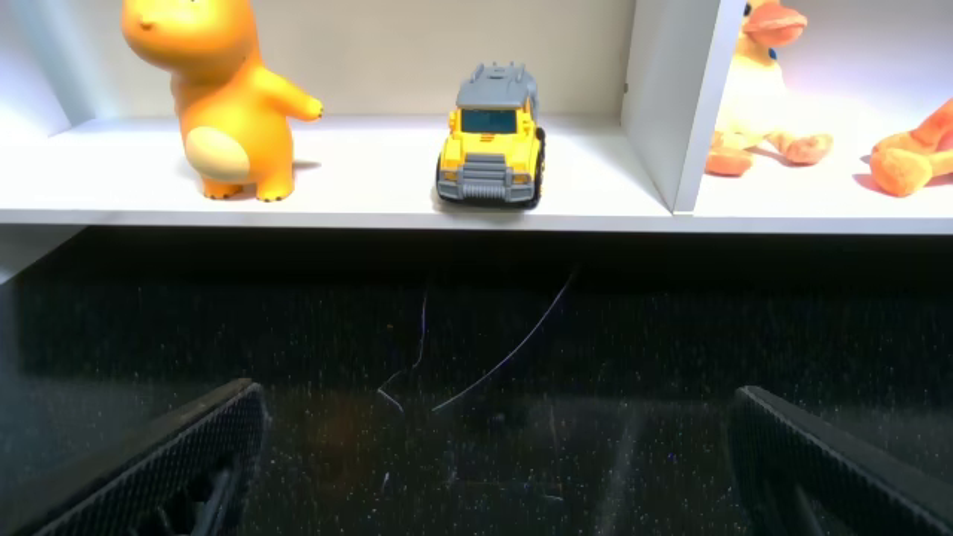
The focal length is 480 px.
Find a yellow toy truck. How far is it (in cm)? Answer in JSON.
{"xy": [492, 164], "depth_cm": 25.6}
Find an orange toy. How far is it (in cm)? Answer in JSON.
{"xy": [912, 158], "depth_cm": 28.3}
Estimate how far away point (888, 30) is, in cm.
38.8
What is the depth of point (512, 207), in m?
0.286
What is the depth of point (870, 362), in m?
0.315
